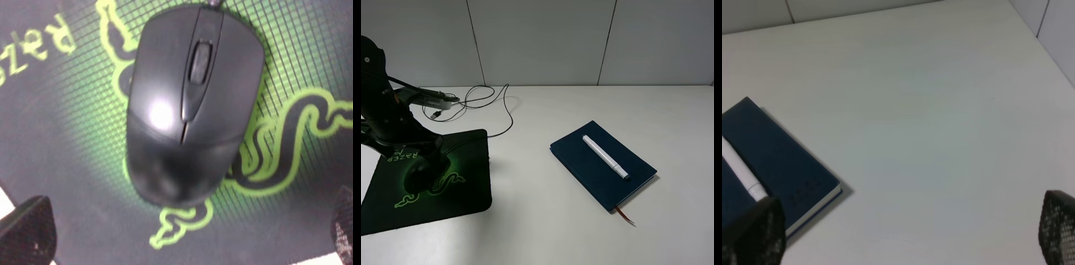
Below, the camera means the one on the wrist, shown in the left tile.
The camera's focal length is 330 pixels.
What depth does the camera see the black mouse @ 190,99 at? Report lengths in centimeters.
Answer:
14.6cm.
how far should the hand go to the side and up or down to be in front of the black mouse @ 190,99
Report lengths in centimeters.
Answer:
Right: 0.2cm; up: 3.3cm.
